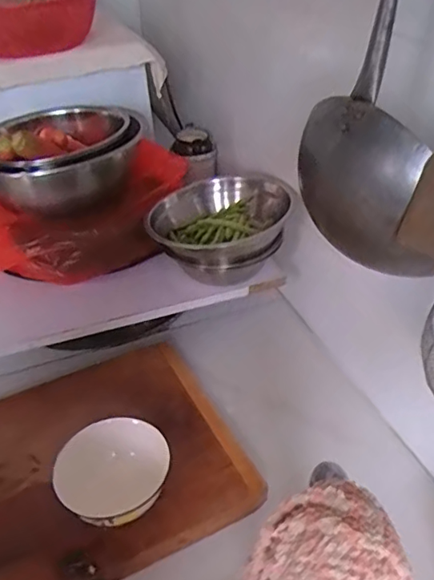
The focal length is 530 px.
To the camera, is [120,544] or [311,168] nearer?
[311,168]

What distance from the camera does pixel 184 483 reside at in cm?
65.0

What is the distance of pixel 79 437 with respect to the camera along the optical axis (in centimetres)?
62.5

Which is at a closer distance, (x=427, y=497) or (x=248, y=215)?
(x=427, y=497)

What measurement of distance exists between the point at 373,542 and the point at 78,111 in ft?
2.836

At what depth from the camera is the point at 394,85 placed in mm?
524

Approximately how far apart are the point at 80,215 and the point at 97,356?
238mm

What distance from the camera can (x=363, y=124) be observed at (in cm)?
45.8

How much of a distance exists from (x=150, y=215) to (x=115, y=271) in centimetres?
11.6

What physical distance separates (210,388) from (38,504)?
369 mm

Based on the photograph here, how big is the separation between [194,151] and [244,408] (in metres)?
0.526

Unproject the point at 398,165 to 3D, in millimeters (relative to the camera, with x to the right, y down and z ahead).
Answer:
(152, -104, 449)

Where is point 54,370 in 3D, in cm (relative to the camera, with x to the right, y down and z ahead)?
(-27.1, 13.4, 88.5)

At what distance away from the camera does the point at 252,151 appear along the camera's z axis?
112.8cm

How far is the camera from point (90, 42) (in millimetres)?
1025

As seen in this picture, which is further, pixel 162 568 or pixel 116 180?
pixel 116 180

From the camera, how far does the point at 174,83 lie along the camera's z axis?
151.8cm

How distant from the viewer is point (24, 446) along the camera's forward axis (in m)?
0.697

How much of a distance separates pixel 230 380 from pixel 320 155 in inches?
20.24

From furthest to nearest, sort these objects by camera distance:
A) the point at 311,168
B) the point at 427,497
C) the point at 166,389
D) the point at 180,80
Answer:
the point at 180,80 → the point at 166,389 → the point at 427,497 → the point at 311,168

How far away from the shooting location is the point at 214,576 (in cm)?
57.0

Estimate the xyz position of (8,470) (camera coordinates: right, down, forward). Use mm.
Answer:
(-267, 231, 675)

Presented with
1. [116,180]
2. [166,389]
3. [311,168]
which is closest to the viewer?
[311,168]
